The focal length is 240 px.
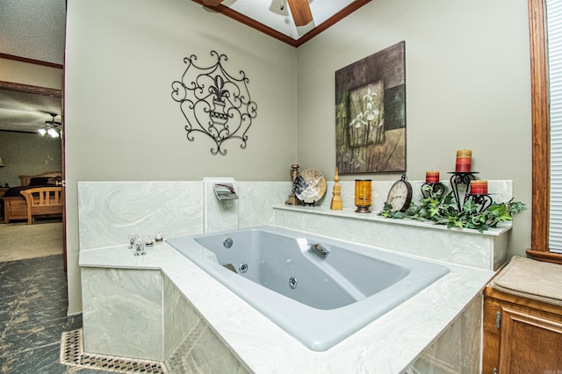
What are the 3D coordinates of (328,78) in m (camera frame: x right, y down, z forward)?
(0.46, -1.03, 2.30)

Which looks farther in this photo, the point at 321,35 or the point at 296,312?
the point at 321,35

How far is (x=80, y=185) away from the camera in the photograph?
1.54m

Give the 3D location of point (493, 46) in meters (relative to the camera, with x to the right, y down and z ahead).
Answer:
(1.20, -0.79, 1.35)

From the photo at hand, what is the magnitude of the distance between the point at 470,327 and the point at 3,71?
466cm

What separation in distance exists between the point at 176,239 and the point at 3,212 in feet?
23.6

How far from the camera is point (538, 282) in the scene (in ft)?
3.07

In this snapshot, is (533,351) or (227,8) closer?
(533,351)

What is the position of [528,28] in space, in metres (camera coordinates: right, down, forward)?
(1.28, -0.82, 1.24)

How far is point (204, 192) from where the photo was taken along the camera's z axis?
1.99 metres

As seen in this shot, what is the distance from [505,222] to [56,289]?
3167mm

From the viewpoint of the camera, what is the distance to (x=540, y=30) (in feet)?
3.94

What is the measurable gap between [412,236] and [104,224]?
194cm

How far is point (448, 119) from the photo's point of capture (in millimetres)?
1535

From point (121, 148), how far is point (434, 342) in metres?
1.98

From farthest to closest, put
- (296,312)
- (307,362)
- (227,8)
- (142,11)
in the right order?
(227,8), (142,11), (296,312), (307,362)

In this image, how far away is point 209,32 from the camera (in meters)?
2.08

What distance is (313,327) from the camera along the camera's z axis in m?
0.67

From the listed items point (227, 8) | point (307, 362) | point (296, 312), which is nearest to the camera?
point (307, 362)

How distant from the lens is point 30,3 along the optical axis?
6.52ft

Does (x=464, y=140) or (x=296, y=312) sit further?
(x=464, y=140)

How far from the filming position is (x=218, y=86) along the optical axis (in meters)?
2.10

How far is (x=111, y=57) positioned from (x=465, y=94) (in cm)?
231
